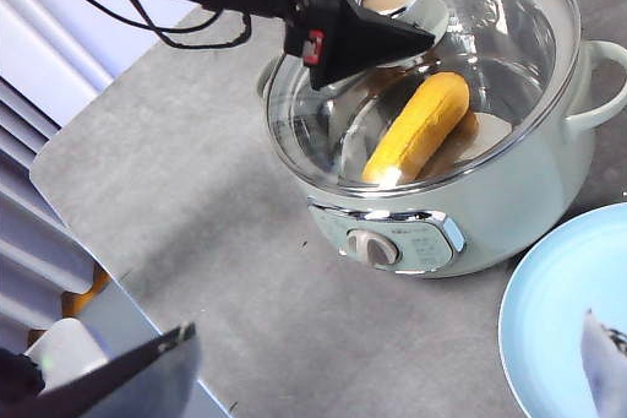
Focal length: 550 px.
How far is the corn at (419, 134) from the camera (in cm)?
45.1
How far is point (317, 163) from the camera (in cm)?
43.5
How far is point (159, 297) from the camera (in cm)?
55.6
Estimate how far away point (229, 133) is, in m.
0.656
